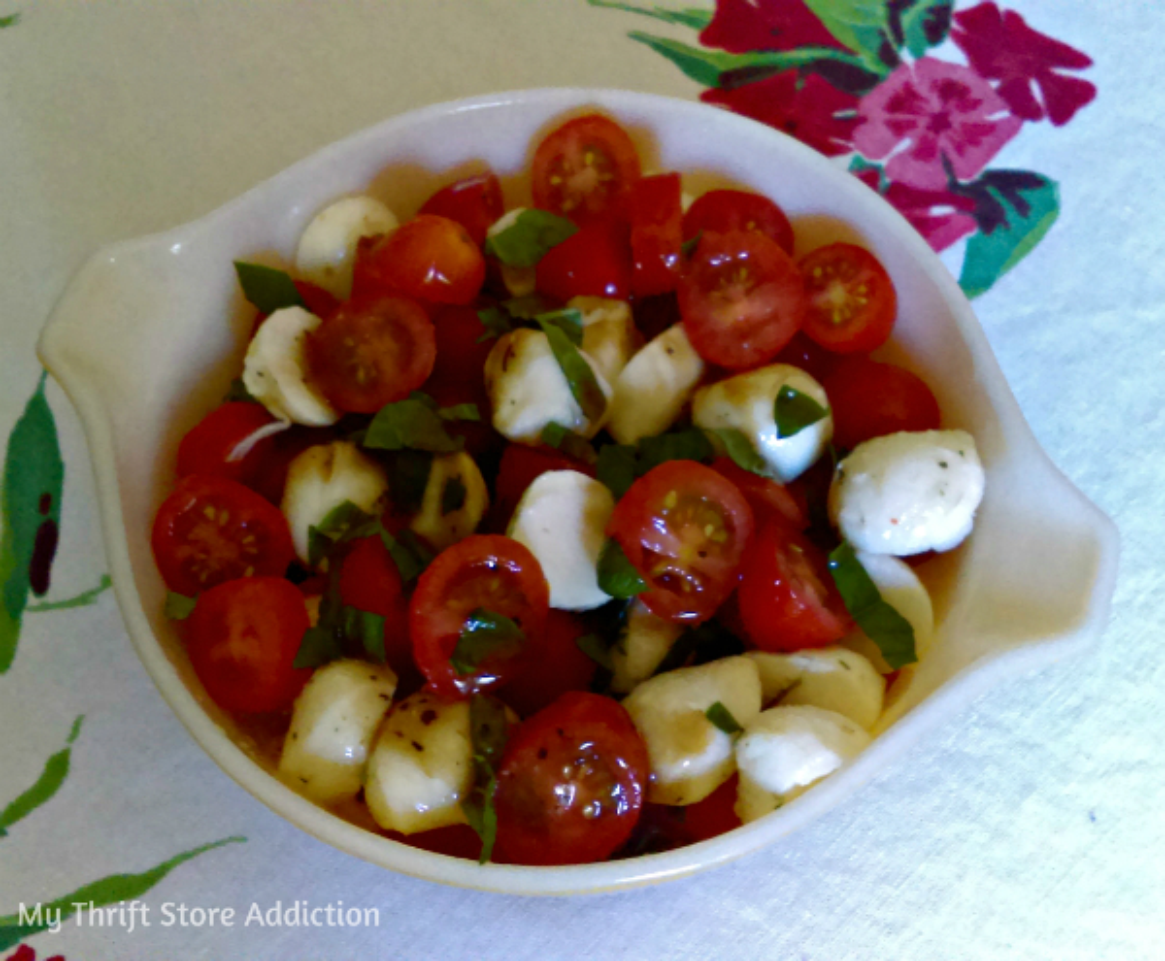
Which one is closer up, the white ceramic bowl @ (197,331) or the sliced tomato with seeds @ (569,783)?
The sliced tomato with seeds

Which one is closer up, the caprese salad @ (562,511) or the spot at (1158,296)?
The caprese salad @ (562,511)

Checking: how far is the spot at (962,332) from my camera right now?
Around 25.6 cm

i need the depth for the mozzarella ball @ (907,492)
Around 24.1 cm

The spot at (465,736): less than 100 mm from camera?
No

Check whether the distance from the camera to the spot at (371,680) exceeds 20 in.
No

